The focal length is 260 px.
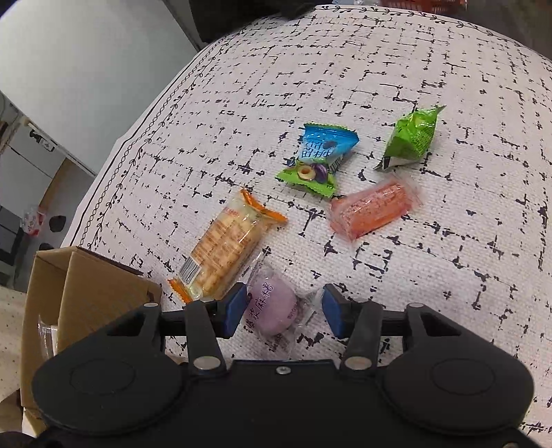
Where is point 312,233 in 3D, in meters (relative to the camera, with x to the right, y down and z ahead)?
(0.020, 0.004, 0.178)

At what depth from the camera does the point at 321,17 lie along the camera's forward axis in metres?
0.302

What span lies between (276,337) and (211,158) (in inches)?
7.37

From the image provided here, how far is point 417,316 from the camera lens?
0.253ft

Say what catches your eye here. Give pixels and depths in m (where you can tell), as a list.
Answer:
- blue-and-green candy wrapper (319,159): 0.172 m
- orange-ended clear biscuit pack (224,245)
- pale purple round mochi packet (273,307): 0.140 m
- translucent orange-pink sweet (374,207): 0.146 m
- bright green wrapper (412,136): 0.147 m
- white tablecloth (397,86): 0.206 m

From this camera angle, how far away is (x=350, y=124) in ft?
0.672

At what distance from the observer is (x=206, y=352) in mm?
61

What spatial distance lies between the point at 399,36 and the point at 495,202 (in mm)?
251

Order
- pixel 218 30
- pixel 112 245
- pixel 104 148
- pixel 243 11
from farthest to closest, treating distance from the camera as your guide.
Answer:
pixel 104 148 > pixel 218 30 > pixel 243 11 > pixel 112 245

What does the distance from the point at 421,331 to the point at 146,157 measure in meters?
0.363

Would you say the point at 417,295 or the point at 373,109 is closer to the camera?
the point at 417,295

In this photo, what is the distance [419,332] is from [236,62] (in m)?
0.393

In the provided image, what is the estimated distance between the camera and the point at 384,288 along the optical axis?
5.64 inches

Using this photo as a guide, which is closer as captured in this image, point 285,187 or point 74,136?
point 285,187

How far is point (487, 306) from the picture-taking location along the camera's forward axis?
0.364 feet

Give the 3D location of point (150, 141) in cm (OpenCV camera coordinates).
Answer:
(-19.6, -12.7, 32.8)

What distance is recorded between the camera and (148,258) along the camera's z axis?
9.40 inches

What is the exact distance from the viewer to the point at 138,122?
37.4 centimetres
